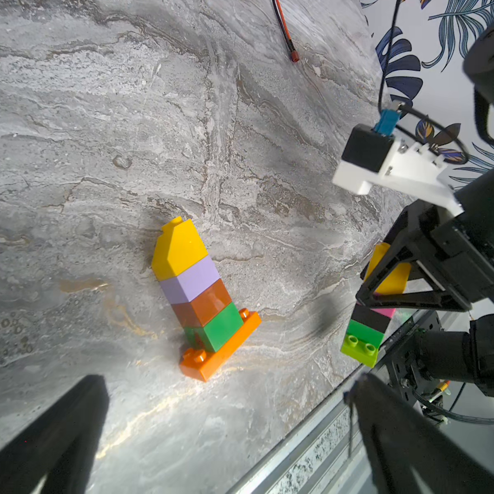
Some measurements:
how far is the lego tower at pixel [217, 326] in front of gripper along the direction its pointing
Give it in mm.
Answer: 89
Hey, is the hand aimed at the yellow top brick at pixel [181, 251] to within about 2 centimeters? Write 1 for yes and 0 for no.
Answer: 0
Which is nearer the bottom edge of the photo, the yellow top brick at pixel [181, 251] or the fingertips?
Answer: the fingertips
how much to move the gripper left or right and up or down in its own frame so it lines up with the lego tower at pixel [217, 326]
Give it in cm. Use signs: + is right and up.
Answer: (-1.1, -5.9)
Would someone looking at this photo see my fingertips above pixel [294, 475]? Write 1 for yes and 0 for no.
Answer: 1
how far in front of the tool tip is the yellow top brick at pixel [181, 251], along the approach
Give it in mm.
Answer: 109
